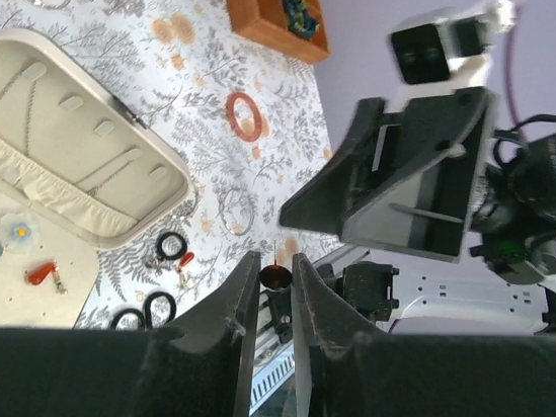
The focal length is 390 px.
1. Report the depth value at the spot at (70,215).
31.1 centimetres
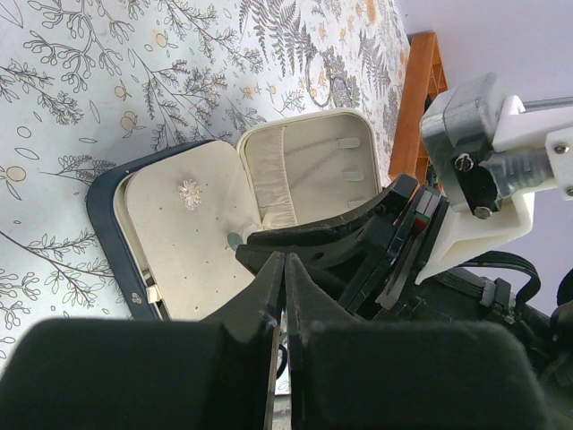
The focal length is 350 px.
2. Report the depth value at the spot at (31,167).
18.7 centimetres
